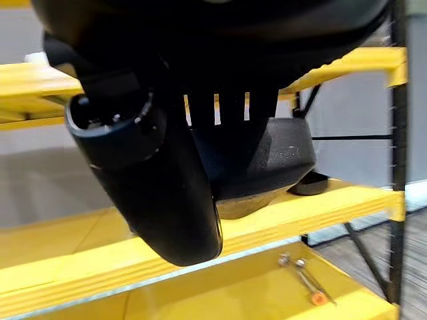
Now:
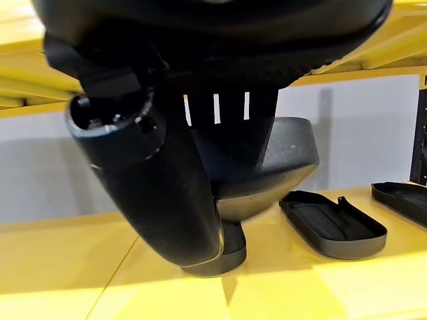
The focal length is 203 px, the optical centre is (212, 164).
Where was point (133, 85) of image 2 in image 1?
on the gripper
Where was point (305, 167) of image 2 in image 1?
on the gripper
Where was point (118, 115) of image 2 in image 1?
on the gripper
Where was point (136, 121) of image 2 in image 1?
on the gripper
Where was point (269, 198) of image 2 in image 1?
on the gripper
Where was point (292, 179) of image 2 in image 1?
on the gripper
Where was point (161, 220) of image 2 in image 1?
on the gripper
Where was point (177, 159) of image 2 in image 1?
on the gripper
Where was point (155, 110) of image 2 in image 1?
on the gripper
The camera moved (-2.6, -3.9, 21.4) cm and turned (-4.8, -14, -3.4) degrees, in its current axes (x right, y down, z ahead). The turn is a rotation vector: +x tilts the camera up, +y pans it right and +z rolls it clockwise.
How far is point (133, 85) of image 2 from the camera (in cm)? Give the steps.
Same point in image 1: it moves with the camera, so can't triangulate
Depth ≈ 5.8 cm
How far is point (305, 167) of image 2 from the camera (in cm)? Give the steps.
Same point in image 1: it moves with the camera, so can't triangulate
Depth ≈ 9.4 cm
